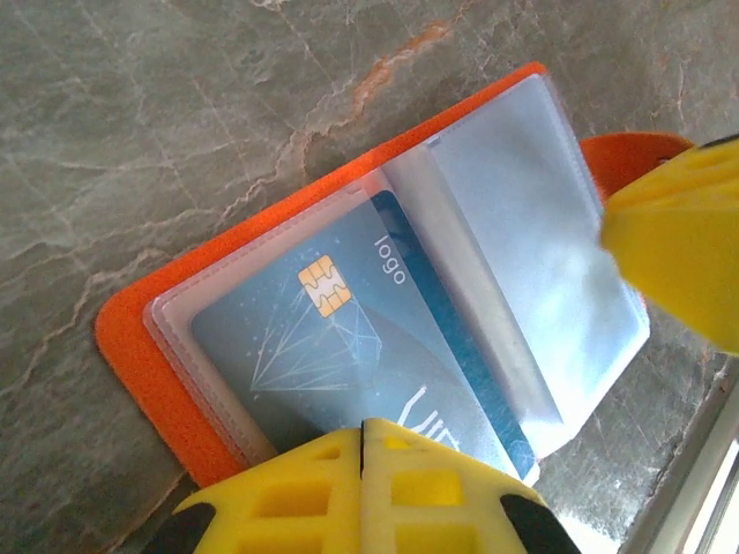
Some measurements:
What's the depth to the blue chip card @ (313, 347) in cm? Number only.
9.2
please estimate depth for the orange card holder @ (136, 347)
Report lengths in cm. Number only.
7.9
Please determine how far apart the orange card holder @ (136, 347) and the blue chip card @ (313, 347) are. Report lengths in cm. Number only.
3.2
Please report the distance between the lens and the spot at pixel (527, 185). Report lengths in cm. Number only.
12.8
Which sits closer to the camera, the spot at pixel (679, 21) or the spot at pixel (306, 473), in this frame?
spot at pixel (306, 473)
From the viewpoint of this shot, is the stone tabletop @ (174, 115) under 20 cm away? Reply YES or NO.
YES
